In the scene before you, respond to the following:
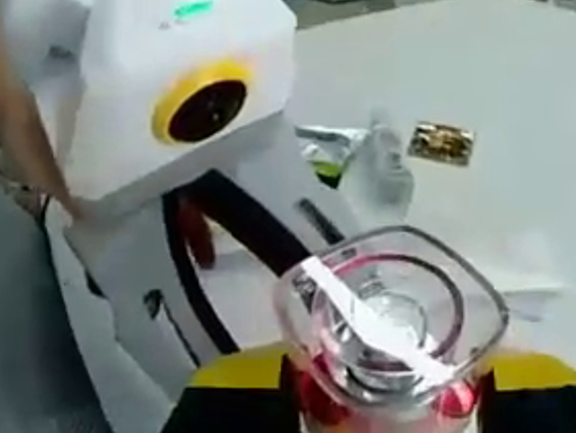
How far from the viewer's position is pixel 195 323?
131 mm

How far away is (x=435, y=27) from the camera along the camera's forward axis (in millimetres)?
722

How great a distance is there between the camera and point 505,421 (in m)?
0.070

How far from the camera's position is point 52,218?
386mm

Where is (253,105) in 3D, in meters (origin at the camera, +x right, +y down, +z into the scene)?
(-0.010, -0.028, 0.110)

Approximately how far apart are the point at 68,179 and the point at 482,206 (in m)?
0.325

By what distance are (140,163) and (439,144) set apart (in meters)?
0.369

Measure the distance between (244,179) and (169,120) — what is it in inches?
2.14

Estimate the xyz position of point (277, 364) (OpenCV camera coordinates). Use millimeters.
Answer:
(-4, 37, 104)

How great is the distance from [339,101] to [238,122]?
41.9 cm

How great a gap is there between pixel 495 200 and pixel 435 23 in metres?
0.546

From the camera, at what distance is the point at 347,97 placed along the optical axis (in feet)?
1.690

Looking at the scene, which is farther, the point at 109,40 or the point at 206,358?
the point at 206,358

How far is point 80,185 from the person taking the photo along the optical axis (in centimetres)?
10.1

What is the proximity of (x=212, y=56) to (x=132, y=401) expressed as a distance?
0.755ft

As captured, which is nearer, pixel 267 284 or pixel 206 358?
pixel 206 358

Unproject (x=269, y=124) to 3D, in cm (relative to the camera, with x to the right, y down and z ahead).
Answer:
(-0.6, -2.9, 13.5)

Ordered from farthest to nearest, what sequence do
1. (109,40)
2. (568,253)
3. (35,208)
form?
(35,208) > (568,253) > (109,40)

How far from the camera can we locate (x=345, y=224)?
0.155m

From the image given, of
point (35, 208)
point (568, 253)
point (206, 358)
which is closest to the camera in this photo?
point (206, 358)

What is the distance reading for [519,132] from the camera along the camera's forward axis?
16.53 inches

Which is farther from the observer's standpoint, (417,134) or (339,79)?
(339,79)

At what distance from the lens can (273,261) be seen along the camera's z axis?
0.516ft
